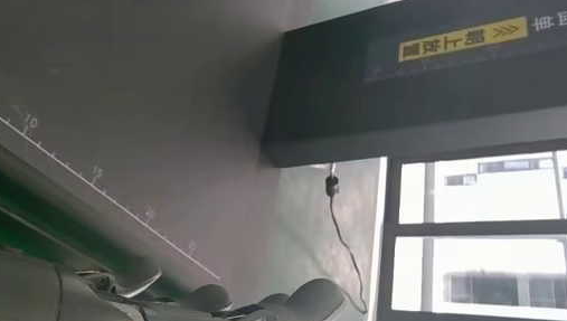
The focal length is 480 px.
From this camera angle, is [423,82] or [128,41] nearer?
[128,41]

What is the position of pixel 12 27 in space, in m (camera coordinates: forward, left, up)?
(0.214, 0.128, 0.064)

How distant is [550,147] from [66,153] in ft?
12.222

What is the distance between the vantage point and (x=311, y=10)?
0.567m

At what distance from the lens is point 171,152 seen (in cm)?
31.3

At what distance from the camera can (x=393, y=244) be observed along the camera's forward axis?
132.75 inches

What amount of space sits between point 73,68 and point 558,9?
0.329 m

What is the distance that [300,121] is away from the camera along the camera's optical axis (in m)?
0.417

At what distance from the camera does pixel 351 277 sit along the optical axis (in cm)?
67.3

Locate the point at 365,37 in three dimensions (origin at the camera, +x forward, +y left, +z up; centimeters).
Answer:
(43.5, -6.9, 10.7)

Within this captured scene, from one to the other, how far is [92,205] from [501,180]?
11.806 ft

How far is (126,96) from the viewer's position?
0.280 m

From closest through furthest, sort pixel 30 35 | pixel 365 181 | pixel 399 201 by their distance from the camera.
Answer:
pixel 30 35
pixel 365 181
pixel 399 201

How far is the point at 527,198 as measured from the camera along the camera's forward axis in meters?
3.343

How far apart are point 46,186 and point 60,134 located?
28 millimetres

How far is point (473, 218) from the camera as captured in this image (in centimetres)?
339.6

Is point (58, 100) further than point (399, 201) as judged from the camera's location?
No

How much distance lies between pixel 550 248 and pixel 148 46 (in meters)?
3.274

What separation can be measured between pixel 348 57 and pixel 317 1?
208mm

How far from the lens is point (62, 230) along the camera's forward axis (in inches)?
10.06

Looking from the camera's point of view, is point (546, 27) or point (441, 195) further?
point (441, 195)

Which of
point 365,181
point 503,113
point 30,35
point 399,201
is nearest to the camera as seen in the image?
point 30,35

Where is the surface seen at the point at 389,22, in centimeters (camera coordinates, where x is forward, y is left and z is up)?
(43.2, -8.9, 11.8)
